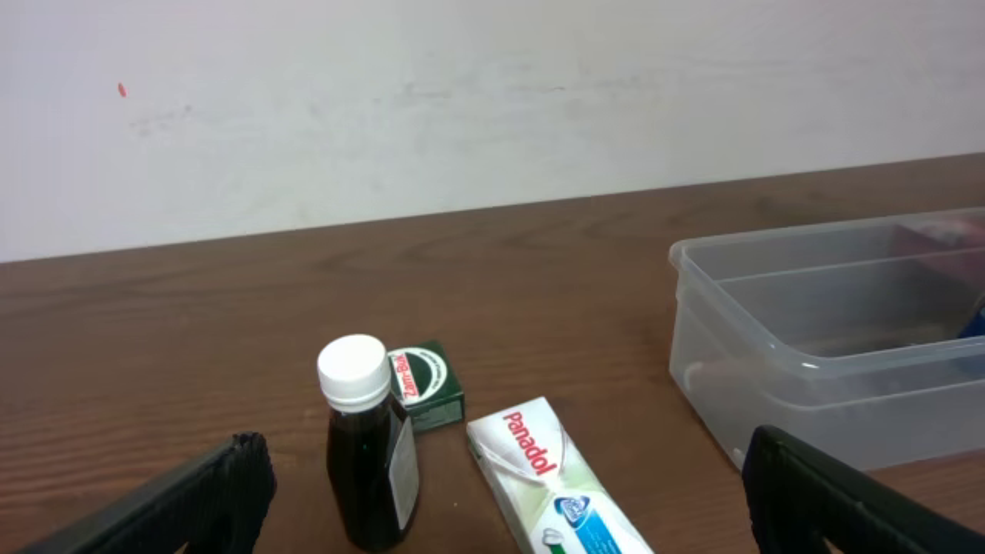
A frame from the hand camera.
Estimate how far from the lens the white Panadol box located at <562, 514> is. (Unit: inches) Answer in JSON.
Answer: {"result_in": 9.2}
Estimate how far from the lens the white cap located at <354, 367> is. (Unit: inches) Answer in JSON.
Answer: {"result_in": 8.1}
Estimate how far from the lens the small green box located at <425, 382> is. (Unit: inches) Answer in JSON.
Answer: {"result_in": 12.6}
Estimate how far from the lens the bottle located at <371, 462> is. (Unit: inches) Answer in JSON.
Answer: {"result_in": 8.6}
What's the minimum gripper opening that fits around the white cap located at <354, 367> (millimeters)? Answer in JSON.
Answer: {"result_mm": 28}
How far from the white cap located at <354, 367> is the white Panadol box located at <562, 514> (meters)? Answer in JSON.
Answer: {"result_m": 0.119}
